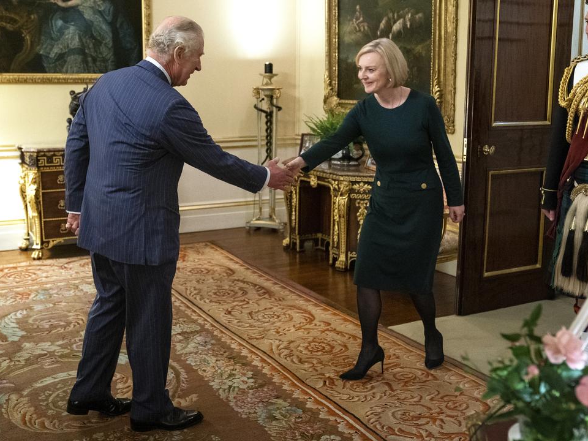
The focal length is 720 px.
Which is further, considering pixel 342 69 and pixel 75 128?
pixel 342 69

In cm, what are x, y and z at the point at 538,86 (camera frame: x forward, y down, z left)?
(468, -87, -159)

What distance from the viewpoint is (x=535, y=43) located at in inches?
181

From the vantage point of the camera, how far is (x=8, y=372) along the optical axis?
3.62 metres

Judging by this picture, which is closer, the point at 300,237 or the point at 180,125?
the point at 180,125

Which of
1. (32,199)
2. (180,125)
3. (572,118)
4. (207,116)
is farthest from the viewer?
(207,116)

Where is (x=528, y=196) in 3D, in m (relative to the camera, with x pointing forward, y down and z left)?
(4.77, -0.16, -1.56)

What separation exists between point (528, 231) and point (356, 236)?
147cm

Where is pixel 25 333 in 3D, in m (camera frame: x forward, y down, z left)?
(4.22, 0.67, 1.59)

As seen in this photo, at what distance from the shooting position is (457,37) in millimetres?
5525

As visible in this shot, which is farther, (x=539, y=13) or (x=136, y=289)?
(x=539, y=13)

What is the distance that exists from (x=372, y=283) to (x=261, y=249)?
3.13 meters

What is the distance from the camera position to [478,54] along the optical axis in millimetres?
4366

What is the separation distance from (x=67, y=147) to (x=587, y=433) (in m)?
2.39

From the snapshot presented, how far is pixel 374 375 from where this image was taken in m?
3.63

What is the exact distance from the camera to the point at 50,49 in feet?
21.2

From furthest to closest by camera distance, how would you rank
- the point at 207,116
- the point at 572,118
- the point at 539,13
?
the point at 207,116 > the point at 539,13 > the point at 572,118

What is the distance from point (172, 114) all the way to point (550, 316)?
3045 mm

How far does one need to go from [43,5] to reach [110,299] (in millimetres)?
4320

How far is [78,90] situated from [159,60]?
4.18 m

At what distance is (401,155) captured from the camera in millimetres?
3425

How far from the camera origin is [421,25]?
19.0 feet

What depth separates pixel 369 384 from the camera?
351cm
